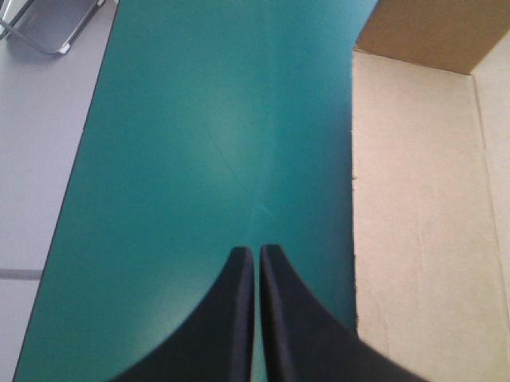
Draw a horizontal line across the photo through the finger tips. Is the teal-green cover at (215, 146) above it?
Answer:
Yes.
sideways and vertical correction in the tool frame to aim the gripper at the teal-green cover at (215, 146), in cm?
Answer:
It's 3cm to the left and 3cm down in the gripper's frame.
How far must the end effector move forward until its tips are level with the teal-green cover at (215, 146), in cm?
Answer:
23cm from the fingertips.
